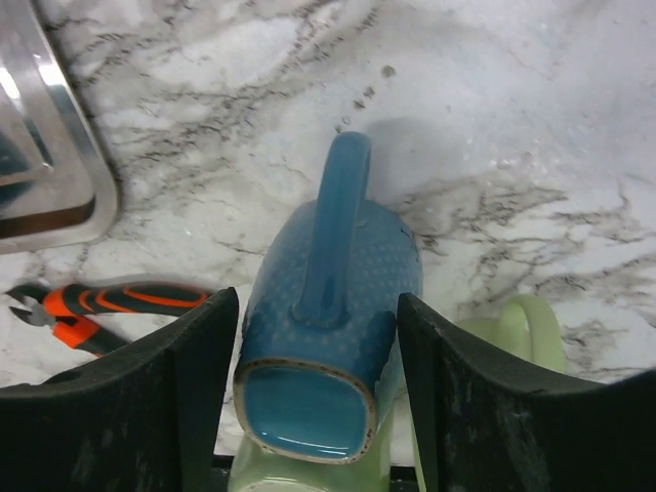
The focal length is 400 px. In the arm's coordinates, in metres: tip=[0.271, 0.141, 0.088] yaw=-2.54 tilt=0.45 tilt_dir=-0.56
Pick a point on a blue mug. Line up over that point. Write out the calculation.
Blue mug: at (320, 371)
Going straight down, the gripper lands at: (315, 301)
Gap right in the image ≈ 0.008 m
Gap up in the image ≈ -0.006 m
Image right, in the arm's axes = (cos(yaw), sin(yaw)) = (cos(-2.54), sin(-2.54)) = (-0.824, -0.566)
Image up, in the arm's axes = (-sin(yaw), cos(yaw)) = (0.566, -0.824)
Move = gap right × image right + gap up × image up = 0.008 × (-0.824, -0.566) + (-0.006) × (0.566, -0.824) = (-0.010, 0.000) m
Target = tip + move = (0.271, 0.141) + (-0.010, 0.000) = (0.261, 0.141) m
Length of the move = √((-0.010)² + 0.000²) = 0.010 m
Lined up already (within 0.02 m)? 0.010 < 0.02, so yes
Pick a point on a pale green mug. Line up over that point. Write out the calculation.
Pale green mug: at (520, 335)
Going straight down, the gripper lands at: (315, 301)
Gap right in the image ≈ 0.092 m
Gap up in the image ≈ -0.048 m
Image right, in the arm's axes = (cos(yaw), sin(yaw)) = (cos(-2.54), sin(-2.54)) = (-0.824, -0.566)
Image up, in the arm's axes = (-sin(yaw), cos(yaw)) = (0.566, -0.824)
Move = gap right × image right + gap up × image up = 0.092 × (-0.824, -0.566) + (-0.048) × (0.566, -0.824) = (-0.103, -0.013) m
Target = tip + move = (0.271, 0.141) + (-0.103, -0.013) = (0.168, 0.128) m
Length of the move = √((-0.103)² + (-0.013)²) = 0.104 m
Lined up already (within 0.02 m)? 0.104 ≥ 0.02, so no
